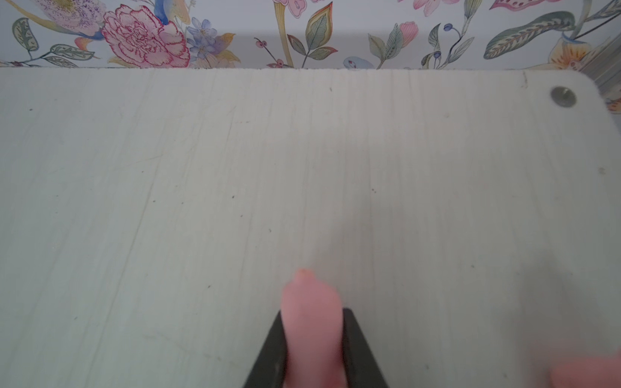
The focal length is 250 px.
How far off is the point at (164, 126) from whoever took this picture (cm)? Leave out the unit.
14.3

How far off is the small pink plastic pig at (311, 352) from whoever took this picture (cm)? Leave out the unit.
7.7

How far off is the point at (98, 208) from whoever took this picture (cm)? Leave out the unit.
12.8

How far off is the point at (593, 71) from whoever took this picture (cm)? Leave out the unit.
37.3

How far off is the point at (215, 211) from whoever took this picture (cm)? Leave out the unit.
12.3

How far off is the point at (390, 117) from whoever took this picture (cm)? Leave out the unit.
13.5

